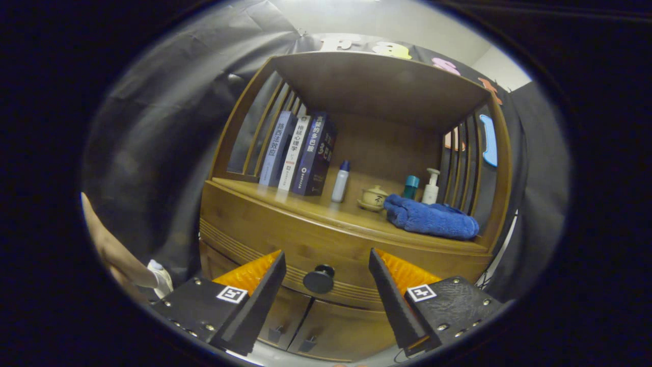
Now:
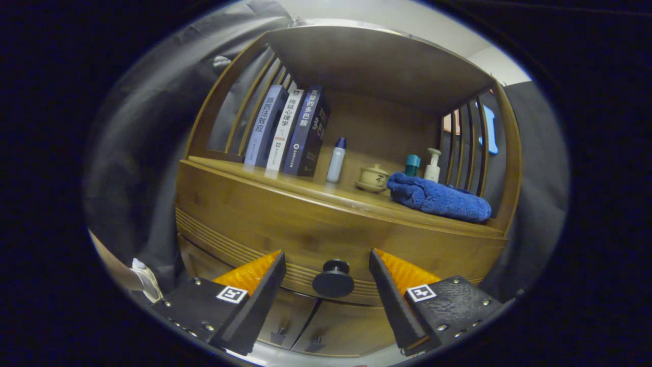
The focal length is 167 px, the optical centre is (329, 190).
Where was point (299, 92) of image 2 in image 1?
[307, 118]
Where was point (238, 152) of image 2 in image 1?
[254, 173]
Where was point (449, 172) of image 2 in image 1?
[447, 190]
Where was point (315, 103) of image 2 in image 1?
[320, 130]
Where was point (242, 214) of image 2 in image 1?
[256, 228]
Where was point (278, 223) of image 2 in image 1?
[284, 236]
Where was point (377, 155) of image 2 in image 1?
[379, 175]
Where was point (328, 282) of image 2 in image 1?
[316, 281]
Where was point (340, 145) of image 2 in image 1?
[344, 167]
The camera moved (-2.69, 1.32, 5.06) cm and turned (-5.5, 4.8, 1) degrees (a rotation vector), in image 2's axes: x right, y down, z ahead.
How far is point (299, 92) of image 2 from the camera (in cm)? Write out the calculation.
Same point in image 1: (307, 118)
Lens distortion: too large to triangulate
Estimated depth ~ 35.7 cm
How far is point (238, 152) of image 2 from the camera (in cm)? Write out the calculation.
Same point in image 1: (254, 173)
Lens distortion: too large to triangulate
Estimated depth ~ 34.2 cm
